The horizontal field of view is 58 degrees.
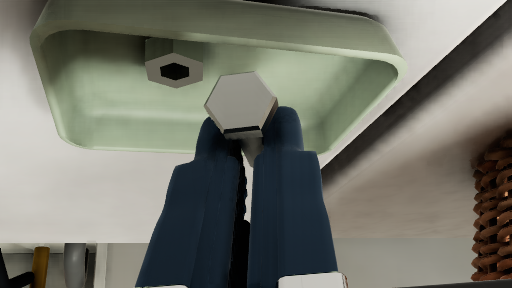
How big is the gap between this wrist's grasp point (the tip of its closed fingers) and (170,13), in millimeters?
54

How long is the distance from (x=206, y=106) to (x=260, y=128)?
0.053ft

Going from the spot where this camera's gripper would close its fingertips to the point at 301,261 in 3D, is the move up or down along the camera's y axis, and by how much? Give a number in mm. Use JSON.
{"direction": "down", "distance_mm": 21}

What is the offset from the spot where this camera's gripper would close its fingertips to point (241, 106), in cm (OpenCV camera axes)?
(-0.4, -1.1, -3.1)

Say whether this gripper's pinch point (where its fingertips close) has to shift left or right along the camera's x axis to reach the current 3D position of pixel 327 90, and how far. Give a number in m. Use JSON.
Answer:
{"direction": "right", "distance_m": 0.036}

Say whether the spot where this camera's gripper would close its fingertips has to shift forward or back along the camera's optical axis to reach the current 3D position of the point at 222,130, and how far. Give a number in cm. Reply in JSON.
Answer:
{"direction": "back", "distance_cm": 3.2}

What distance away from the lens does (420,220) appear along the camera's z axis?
562mm

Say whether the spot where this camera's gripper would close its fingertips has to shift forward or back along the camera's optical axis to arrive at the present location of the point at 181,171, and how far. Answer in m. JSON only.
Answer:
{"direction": "back", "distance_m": 0.035}

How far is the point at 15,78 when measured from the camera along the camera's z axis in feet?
0.69

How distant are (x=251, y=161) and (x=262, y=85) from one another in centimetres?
4.4

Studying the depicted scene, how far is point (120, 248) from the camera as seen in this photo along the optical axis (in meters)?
0.69

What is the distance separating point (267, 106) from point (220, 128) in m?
0.01

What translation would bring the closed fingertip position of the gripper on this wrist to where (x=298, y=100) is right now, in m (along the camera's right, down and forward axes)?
(0.022, -0.024, 0.086)

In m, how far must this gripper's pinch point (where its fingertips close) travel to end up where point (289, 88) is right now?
0.08

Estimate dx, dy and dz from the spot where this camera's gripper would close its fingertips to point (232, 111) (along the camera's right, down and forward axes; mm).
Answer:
(-6, -10, -31)

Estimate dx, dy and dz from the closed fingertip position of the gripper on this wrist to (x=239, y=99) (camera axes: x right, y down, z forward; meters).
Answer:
(-0.004, -0.013, -0.030)

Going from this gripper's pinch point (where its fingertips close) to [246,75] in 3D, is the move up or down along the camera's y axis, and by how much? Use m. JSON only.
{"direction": "up", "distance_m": 0.020}

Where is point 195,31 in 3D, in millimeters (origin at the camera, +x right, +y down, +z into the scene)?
(-20, -38, 153)

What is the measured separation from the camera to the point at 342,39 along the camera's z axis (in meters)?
0.17

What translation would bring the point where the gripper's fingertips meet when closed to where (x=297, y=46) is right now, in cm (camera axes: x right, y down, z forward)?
(1.5, -3.6, 0.8)
